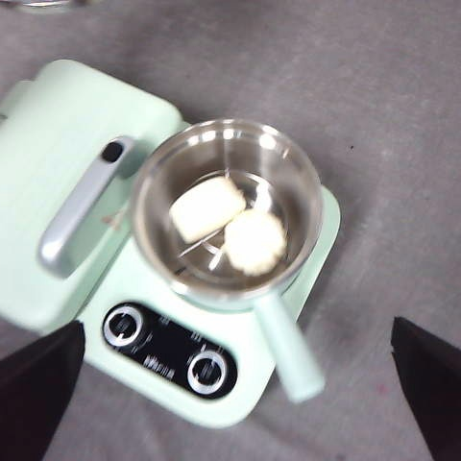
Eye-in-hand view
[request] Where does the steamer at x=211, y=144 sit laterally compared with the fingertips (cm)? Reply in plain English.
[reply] That's 2.3 cm left.
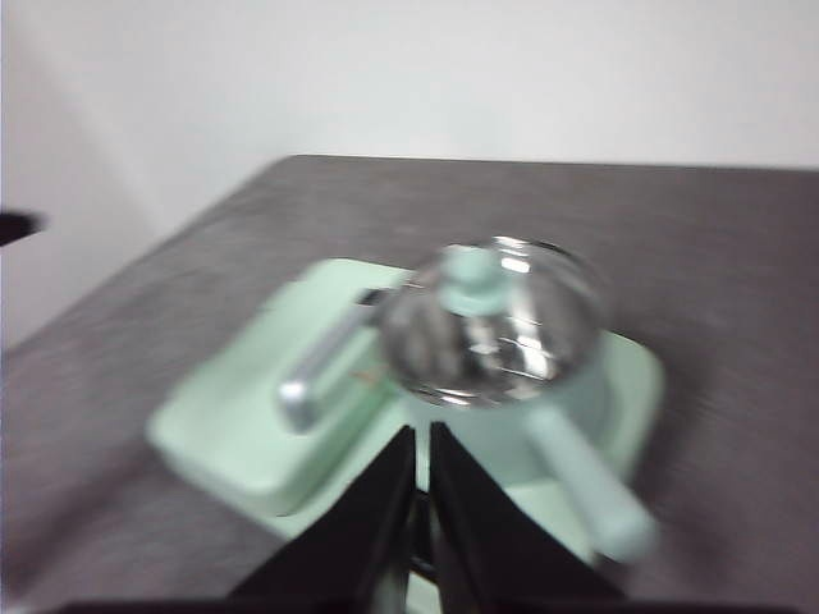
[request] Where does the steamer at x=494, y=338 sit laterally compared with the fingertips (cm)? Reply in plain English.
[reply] That's 5.2 cm right.
